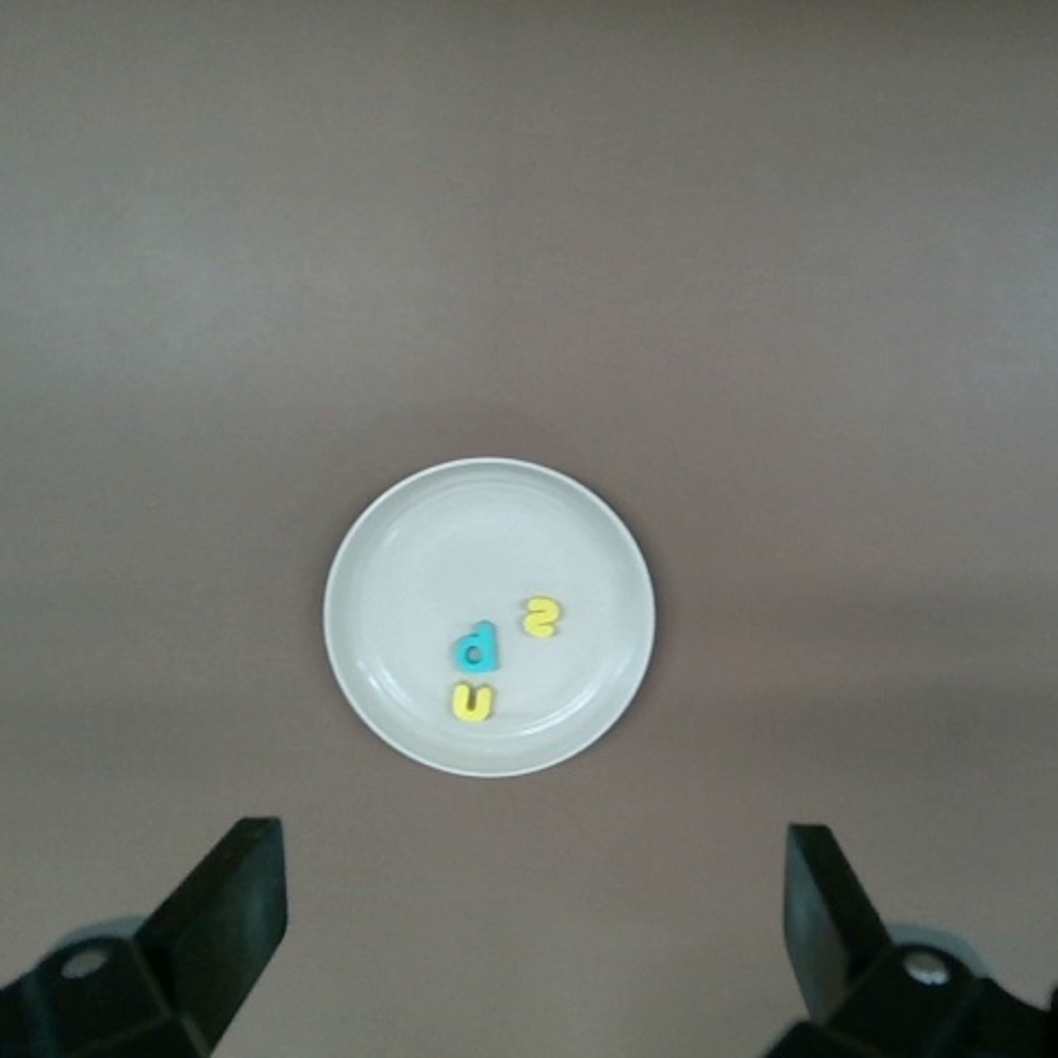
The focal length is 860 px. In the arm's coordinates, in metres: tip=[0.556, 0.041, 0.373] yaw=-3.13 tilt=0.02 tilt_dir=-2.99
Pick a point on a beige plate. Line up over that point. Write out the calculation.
Beige plate: at (594, 532)
Going straight down, the gripper lands at: (564, 561)
Gap right in the image ~ 0.018 m
Gap up in the image ~ 0.019 m
Image right, in the arm's axes = (cos(yaw), sin(yaw)) = (cos(-3.13), sin(-3.13)) = (-1.000, -0.012)
Image up, in the arm's axes = (-sin(yaw), cos(yaw)) = (0.012, -1.000)
Move = gap right * image right + gap up * image up = 0.018 * (-1.000, -0.012) + 0.019 * (0.012, -1.000) = (-0.018, -0.019) m
Target = tip + move = (0.556, 0.041) + (-0.018, -0.019) = (0.538, 0.022) m
Length of the move = sqrt((-0.018)**2 + (-0.019)**2) = 0.026 m
Lined up before moving (within 0.02 m)? 0.026 >= 0.02, so no
